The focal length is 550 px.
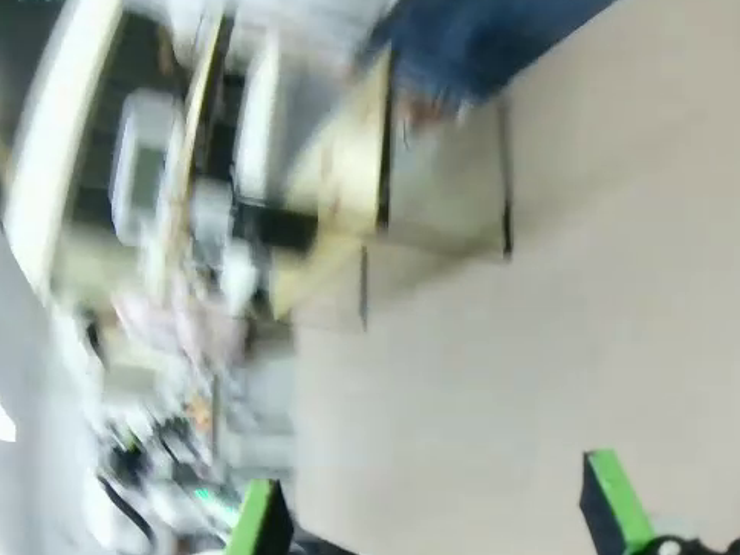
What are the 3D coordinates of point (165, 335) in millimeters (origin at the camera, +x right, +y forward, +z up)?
(-952, 2428, -260)

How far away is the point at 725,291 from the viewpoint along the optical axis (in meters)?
0.337

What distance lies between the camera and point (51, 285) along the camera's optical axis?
5513mm

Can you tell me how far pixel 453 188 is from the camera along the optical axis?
28.38 inches

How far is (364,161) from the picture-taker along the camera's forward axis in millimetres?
571

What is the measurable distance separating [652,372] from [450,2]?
1.816 feet

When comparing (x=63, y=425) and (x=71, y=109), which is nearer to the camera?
(x=71, y=109)

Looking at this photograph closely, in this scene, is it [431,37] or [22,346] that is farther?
[22,346]

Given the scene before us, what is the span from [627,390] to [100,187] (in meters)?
6.305

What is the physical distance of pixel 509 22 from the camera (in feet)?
2.312

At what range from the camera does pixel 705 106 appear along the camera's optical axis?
0.369 metres

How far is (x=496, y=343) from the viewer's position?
58.9 centimetres

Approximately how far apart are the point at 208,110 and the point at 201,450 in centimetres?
222.5

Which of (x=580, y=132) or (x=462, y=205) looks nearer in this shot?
(x=580, y=132)

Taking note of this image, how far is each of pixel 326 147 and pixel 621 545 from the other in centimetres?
65.8

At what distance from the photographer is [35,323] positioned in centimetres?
507.5

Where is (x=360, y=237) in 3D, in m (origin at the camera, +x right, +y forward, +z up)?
(-0.010, 0.554, 0.040)

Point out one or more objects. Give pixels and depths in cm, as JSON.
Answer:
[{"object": "shelf", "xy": [334, 159], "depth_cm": 67.2}]
